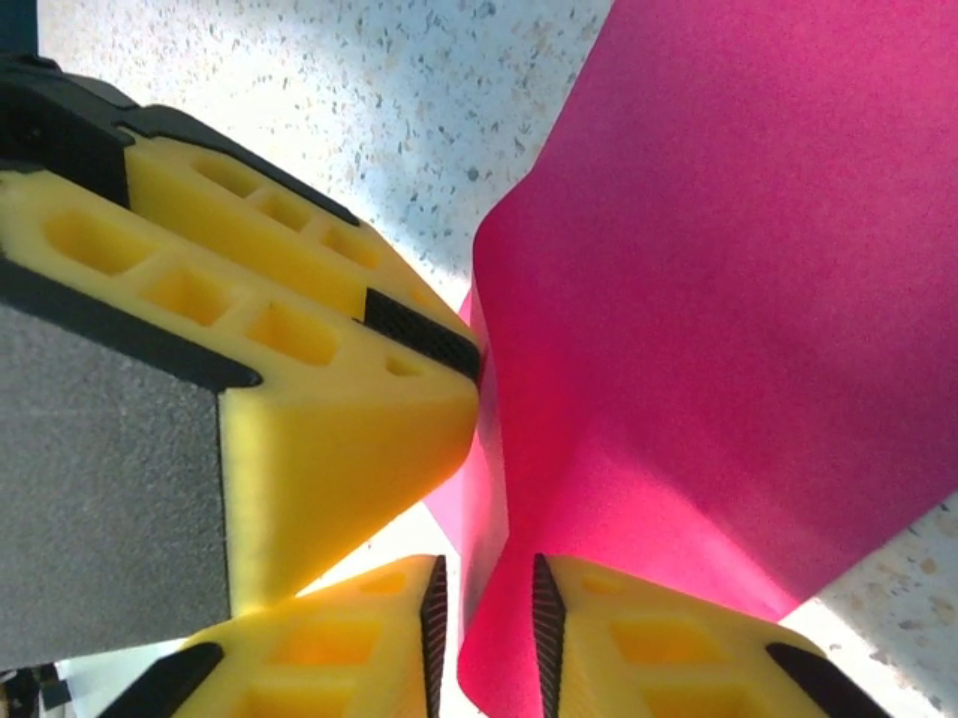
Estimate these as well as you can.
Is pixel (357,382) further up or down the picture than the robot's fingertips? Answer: up
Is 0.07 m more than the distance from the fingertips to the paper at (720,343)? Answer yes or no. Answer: yes
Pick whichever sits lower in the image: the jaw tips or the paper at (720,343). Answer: the jaw tips
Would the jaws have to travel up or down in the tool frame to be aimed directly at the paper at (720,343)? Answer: up
